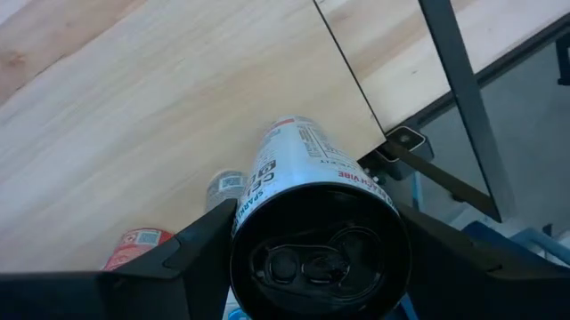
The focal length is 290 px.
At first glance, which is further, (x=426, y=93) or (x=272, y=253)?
(x=426, y=93)

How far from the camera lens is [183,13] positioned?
0.673ft

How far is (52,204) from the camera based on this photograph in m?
0.237

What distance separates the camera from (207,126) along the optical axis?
237 millimetres

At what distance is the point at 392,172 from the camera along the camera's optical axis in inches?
11.11

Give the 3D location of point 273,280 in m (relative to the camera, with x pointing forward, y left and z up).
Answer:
(0.078, 0.004, -0.032)

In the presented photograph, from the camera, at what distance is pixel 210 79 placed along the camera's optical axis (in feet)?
0.736

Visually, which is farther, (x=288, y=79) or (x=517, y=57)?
(x=517, y=57)

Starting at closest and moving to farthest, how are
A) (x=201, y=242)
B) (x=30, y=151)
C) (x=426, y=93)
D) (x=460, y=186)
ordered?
(x=201, y=242)
(x=460, y=186)
(x=30, y=151)
(x=426, y=93)

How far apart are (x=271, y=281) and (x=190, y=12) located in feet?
0.658

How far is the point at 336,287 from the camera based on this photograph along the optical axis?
0.079 m

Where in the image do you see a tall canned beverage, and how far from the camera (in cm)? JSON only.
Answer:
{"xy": [313, 233], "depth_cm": 7.8}

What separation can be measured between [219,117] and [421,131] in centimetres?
22.6

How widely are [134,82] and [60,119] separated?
0.207 feet

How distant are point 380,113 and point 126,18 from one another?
254 mm

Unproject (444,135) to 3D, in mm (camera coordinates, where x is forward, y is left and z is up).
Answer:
(332, -182, 32)

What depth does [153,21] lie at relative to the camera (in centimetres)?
20.4

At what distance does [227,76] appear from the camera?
22.6 centimetres
